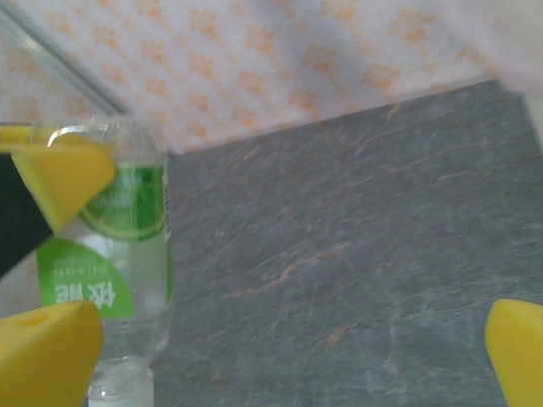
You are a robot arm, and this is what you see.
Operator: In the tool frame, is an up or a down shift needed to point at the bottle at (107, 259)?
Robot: In the end effector's frame, pointing straight at the bottle at (107, 259) requires the gripper to move down.
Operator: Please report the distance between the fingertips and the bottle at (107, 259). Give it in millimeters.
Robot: The fingertips are 123 millimeters from the bottle at (107, 259).
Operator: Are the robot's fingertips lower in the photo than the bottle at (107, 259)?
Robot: Yes.
